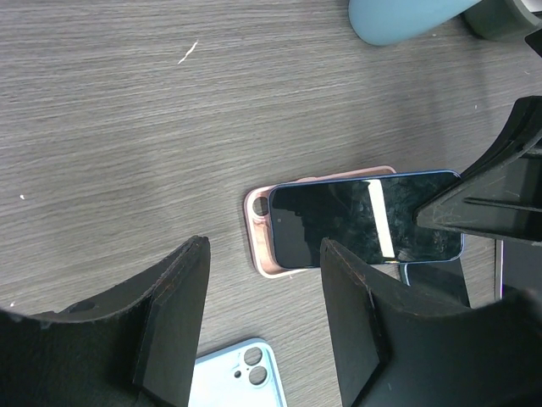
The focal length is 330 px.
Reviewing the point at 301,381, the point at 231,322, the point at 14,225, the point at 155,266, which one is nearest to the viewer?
the point at 155,266

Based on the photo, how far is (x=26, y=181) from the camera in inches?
8.84

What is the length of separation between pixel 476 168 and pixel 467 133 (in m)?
0.146

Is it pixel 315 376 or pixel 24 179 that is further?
pixel 315 376

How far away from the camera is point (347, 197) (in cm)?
25.8

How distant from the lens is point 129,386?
0.224ft

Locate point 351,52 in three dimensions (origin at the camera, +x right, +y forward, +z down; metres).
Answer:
(0.075, 0.310, -0.144)

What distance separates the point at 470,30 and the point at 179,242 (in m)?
0.377

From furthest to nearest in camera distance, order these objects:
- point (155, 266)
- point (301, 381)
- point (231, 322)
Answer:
point (301, 381) > point (231, 322) > point (155, 266)

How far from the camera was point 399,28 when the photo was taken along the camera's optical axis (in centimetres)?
27.2

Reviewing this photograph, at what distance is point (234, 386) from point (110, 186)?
0.606 ft

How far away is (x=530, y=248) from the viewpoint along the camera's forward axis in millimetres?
382

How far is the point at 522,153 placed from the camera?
0.214 metres

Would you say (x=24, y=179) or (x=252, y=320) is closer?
(x=24, y=179)

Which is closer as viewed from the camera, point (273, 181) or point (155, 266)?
point (155, 266)

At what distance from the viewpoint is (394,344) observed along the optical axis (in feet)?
0.214

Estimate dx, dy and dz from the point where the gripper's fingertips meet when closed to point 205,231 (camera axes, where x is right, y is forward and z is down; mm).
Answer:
(-50, 116, 2)

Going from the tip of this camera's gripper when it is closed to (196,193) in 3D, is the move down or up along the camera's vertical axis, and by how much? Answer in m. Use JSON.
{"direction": "up", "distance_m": 0.027}

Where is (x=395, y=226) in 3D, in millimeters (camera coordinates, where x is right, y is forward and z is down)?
(94, 254, 16)

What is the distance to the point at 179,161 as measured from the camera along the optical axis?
0.258 m

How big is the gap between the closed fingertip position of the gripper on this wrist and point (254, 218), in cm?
12.8

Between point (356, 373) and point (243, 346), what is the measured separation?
0.625 feet

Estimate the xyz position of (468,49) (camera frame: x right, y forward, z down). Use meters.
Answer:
(0.216, 0.360, -0.170)

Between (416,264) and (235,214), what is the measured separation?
185 millimetres

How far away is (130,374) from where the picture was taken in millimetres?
66

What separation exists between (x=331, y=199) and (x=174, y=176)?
0.124 metres

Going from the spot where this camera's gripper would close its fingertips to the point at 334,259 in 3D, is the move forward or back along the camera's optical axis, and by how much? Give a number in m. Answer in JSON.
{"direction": "back", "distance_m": 0.028}
